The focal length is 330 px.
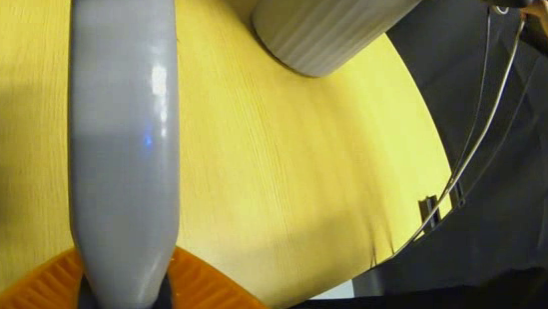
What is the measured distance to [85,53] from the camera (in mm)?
84

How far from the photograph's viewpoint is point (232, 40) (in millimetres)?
454

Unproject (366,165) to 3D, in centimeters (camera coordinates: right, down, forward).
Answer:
(15.2, 2.4, 50.1)

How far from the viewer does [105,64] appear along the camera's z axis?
8.7 cm

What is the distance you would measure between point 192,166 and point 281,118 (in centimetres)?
15.6

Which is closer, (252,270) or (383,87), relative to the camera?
(252,270)

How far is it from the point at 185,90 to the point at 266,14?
20.0cm

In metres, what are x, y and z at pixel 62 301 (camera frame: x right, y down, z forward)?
(-0.062, 0.061, 0.081)

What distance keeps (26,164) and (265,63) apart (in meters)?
0.364

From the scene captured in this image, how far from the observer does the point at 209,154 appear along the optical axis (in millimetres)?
361

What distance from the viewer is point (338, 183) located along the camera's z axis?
1.499 ft

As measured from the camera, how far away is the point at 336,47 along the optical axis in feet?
1.434

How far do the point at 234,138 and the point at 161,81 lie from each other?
292mm

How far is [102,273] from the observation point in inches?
3.63

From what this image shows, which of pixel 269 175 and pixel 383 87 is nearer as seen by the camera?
pixel 269 175

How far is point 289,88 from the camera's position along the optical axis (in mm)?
474

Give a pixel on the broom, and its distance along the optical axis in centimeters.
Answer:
[125, 114], 9.1 centimeters

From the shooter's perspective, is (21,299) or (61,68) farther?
(61,68)
